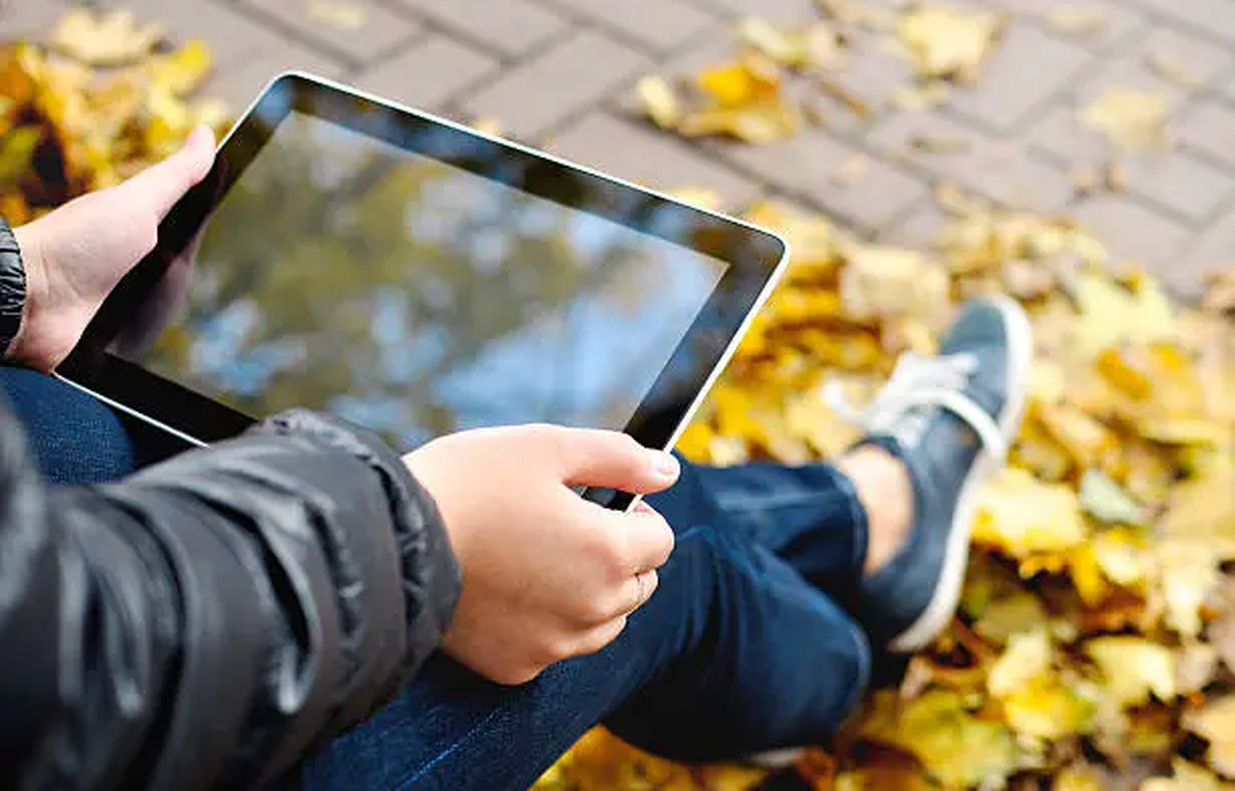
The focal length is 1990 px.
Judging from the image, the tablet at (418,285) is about 27.1 cm long.
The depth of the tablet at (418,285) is 85.5 cm.
